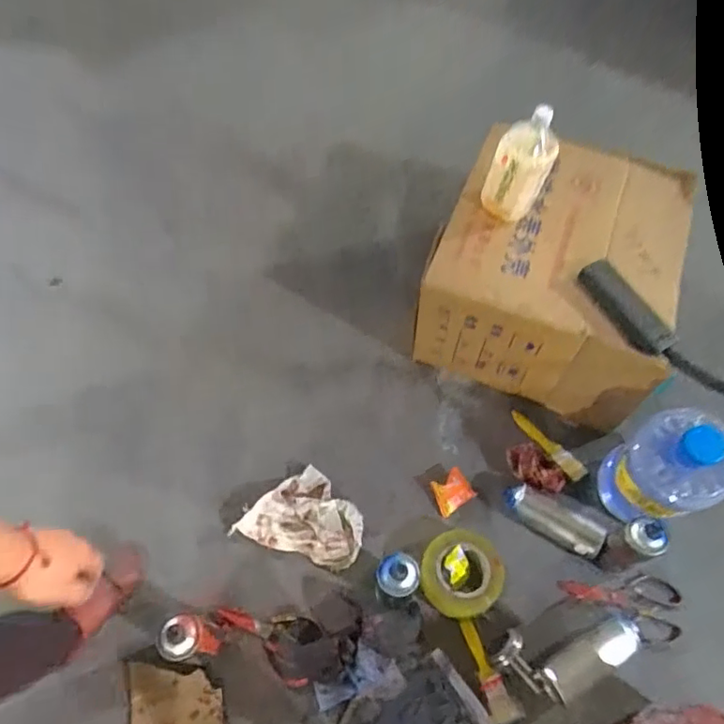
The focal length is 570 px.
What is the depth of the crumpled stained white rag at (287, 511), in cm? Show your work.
Endpoints: (243, 514), (358, 556)
Actual size ≈ 23.1 cm
Size in the image = √((358 − 243)² + (556 − 514)²) = 122 px
Distance = focal length × actual size / size in the image = 570 × 23.1 / 122 = 107.9 cm
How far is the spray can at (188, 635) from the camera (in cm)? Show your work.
Endpoints: (156, 639), (222, 638)
Actual size ≈ 10.4 cm
Size in the image = √((222 − 156)² + (639 − 638)²) = 66 px
Distance = focal length × actual size / size in the image = 570 × 10.4 / 66 = 89.8 cm
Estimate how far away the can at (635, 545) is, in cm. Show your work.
Endpoints: (592, 561), (666, 530)
Actual size ≈ 13.5 cm
Size in the image = √((666 − 592)² + (561 − 530)²) = 80 px
Distance = focal length × actual size / size in the image = 570 × 13.5 / 80 = 96.2 cm
